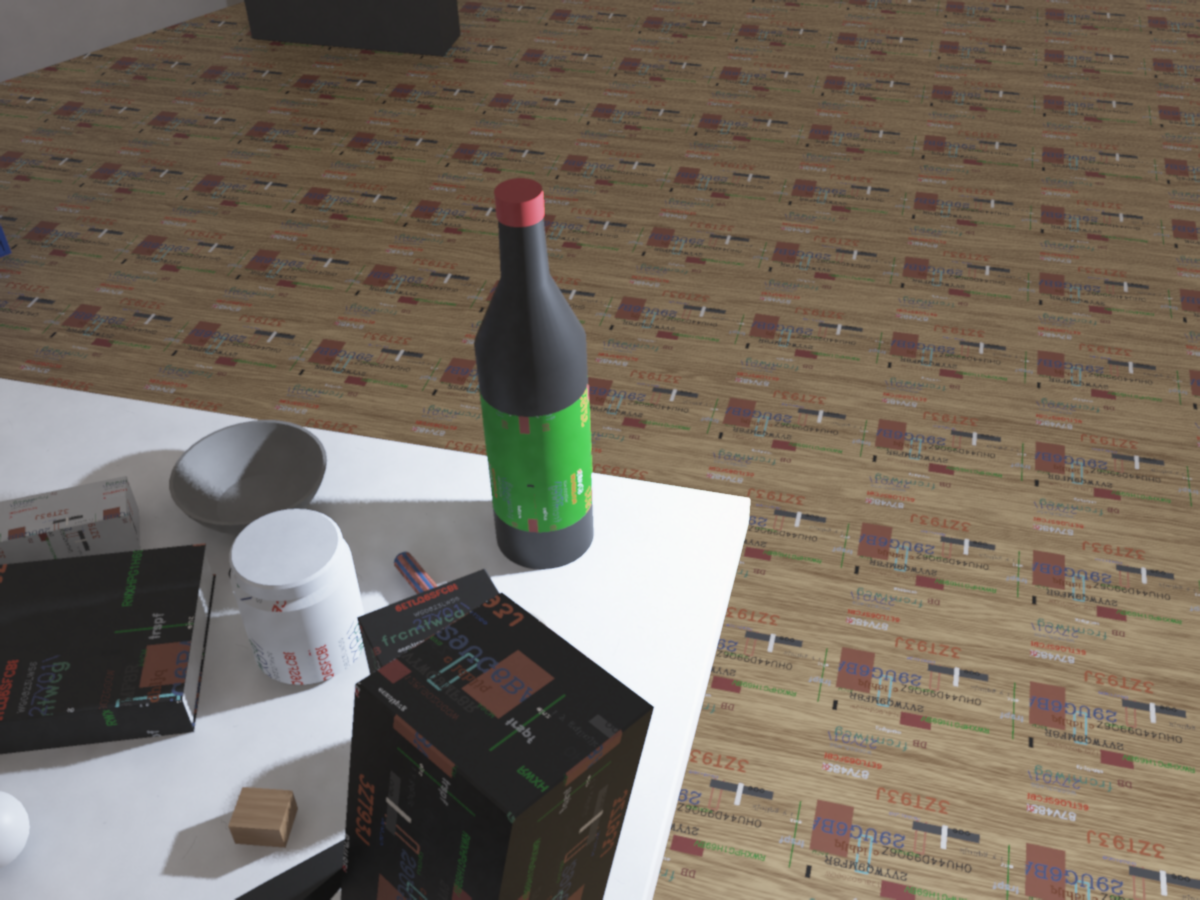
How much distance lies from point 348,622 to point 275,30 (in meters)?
2.763

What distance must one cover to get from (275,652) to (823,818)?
0.916m

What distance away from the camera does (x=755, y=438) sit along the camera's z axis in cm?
210.2

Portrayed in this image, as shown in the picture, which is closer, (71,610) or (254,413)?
(71,610)

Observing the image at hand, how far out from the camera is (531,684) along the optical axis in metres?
0.400

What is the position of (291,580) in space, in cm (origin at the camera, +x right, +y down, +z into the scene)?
(-19.8, 8.4, 82.9)

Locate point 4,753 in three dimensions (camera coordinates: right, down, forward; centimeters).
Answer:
(-39.5, 20.1, 85.6)

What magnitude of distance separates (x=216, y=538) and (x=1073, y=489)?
4.686ft

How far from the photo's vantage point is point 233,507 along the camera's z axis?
1022 millimetres

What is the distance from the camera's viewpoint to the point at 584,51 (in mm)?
3214

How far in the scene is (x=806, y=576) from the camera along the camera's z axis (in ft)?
6.142

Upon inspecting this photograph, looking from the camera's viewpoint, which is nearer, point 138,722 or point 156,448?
point 138,722

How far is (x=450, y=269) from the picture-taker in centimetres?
249.8

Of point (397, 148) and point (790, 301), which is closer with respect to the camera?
point (790, 301)

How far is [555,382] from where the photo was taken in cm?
85.4

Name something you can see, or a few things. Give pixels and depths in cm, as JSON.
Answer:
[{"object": "bottle", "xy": [534, 396], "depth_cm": 85.7}, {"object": "jar", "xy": [297, 596], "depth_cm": 83.3}]

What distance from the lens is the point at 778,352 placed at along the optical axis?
2272mm

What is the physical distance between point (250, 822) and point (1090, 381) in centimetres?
178.0
